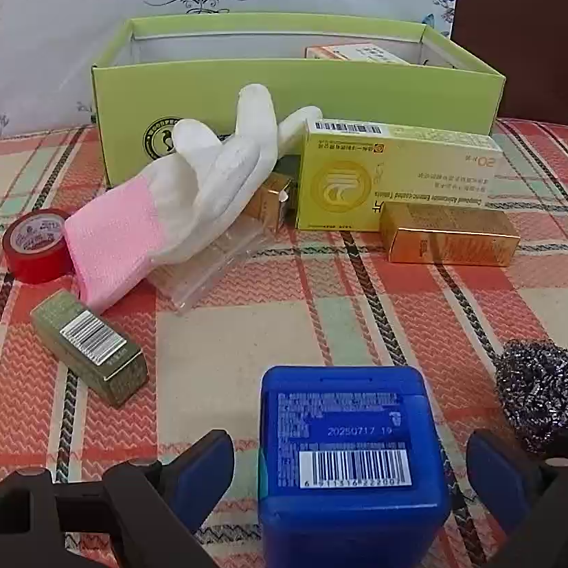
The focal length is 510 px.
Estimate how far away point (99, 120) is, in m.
0.28
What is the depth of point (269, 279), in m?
0.27
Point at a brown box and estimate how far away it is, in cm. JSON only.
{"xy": [418, 234], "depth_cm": 28.3}
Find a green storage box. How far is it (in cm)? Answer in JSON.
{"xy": [163, 70], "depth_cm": 26.4}
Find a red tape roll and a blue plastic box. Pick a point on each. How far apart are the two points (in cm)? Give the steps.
Red tape roll: at (37, 256), depth ≈ 23.7 cm
Blue plastic box: at (349, 489), depth ≈ 12.6 cm
Offset across the image ≈ 18.4 cm
Depth offset = 23.7 - 12.6 = 11.1 cm
Distance = √(offset across the image² + depth offset²) = √(18.4² + 11.1²) = 21.5 cm
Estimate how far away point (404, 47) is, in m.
0.43
